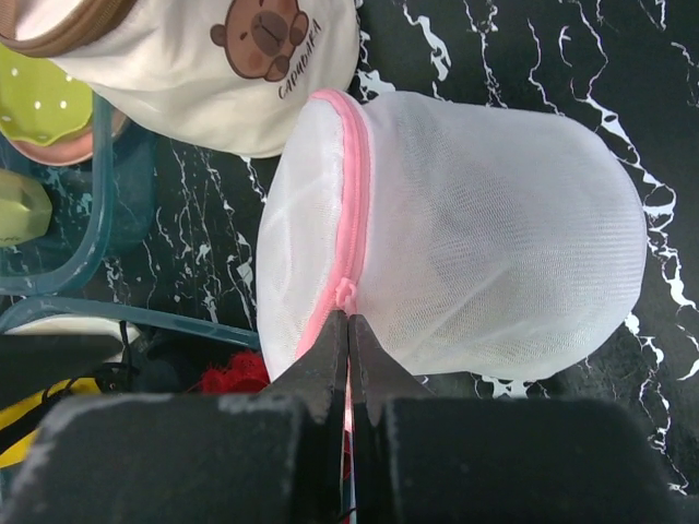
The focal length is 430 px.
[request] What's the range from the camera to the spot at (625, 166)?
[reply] 11.2 in
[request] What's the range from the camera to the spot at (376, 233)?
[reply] 6.2 in
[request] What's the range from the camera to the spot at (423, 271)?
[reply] 6.5 in
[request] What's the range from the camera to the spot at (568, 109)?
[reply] 11.6 in
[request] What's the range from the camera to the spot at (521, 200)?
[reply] 6.9 in
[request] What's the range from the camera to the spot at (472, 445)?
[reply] 1.3 in
